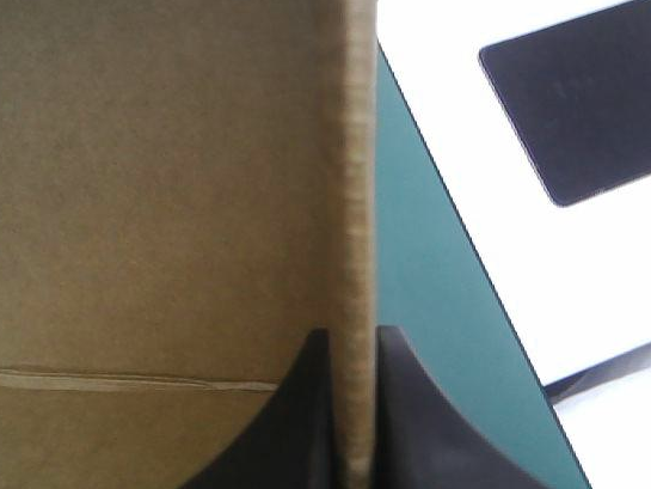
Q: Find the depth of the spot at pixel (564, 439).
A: Roughly 36.4 centimeters.
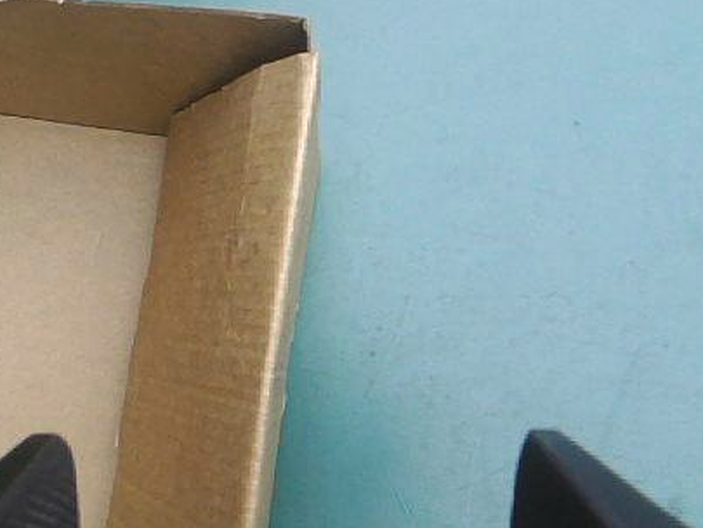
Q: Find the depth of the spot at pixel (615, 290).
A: Roughly 32.8 centimeters.
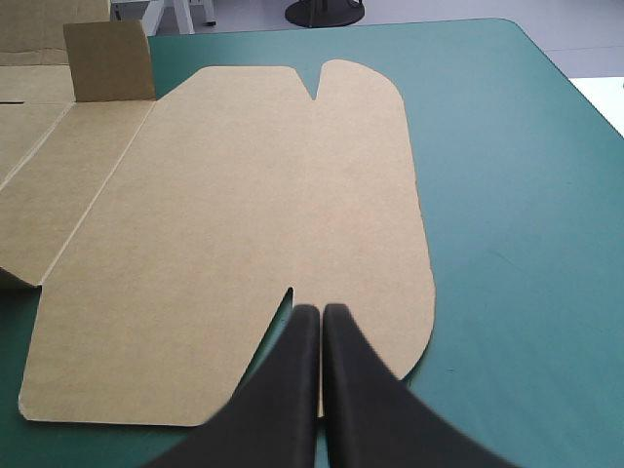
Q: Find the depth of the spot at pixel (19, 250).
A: Roughly 36.8 centimeters.
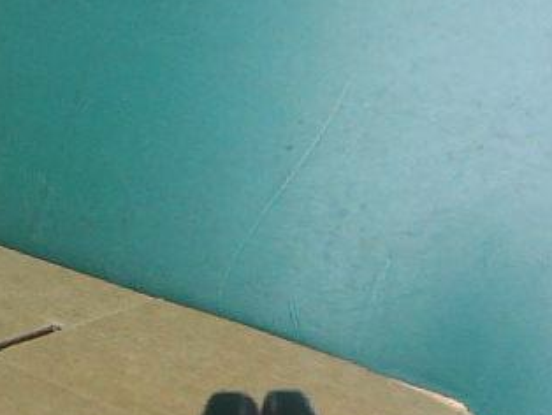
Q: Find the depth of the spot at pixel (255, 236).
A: Roughly 28.6 centimeters.
